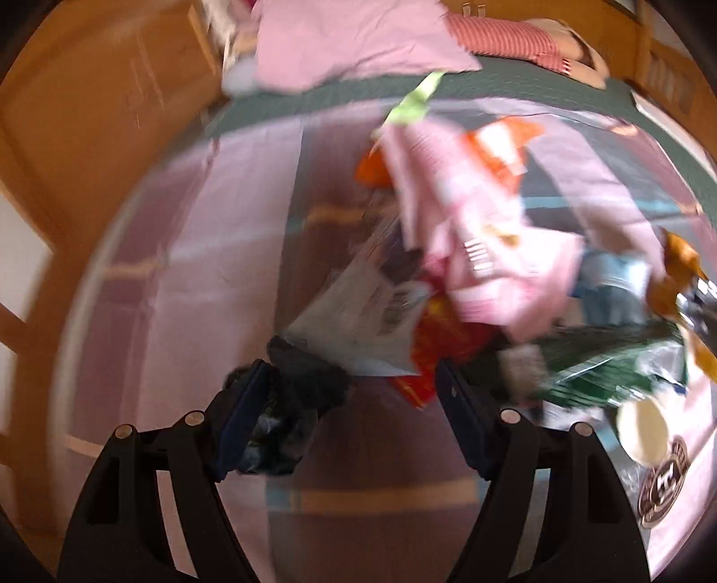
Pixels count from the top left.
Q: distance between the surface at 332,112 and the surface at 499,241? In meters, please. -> Just about 0.355 m.
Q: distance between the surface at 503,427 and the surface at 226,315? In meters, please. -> Just about 0.196 m.
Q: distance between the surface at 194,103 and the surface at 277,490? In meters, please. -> Just about 0.705 m.
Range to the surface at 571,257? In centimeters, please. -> Close to 11.9 cm.
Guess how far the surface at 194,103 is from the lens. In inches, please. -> 17.3 in from the camera.
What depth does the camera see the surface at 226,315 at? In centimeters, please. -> The camera is 19.8 cm from the surface at 226,315.
